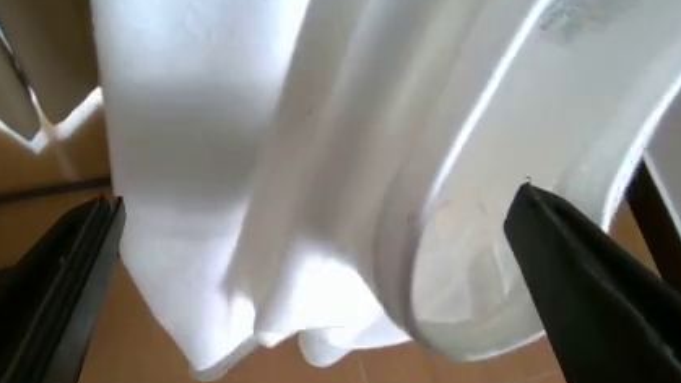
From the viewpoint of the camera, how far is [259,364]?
3.568 ft

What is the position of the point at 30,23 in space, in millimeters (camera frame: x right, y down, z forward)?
(-512, -280, 847)

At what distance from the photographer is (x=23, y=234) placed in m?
1.054

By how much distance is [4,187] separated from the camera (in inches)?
42.56

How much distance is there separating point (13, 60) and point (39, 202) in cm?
32.9

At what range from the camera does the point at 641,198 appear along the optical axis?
143.8 centimetres

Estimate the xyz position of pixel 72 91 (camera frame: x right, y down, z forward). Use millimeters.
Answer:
(-557, -210, 1069)

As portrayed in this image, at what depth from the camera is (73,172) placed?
3.727ft

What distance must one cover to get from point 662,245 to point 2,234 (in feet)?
5.077

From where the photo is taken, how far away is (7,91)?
0.945 m

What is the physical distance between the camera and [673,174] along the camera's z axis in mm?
1356

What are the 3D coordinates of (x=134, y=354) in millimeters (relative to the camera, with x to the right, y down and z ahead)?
(-420, 334, 1027)

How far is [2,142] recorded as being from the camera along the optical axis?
1118mm

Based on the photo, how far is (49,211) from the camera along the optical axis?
108.4 centimetres
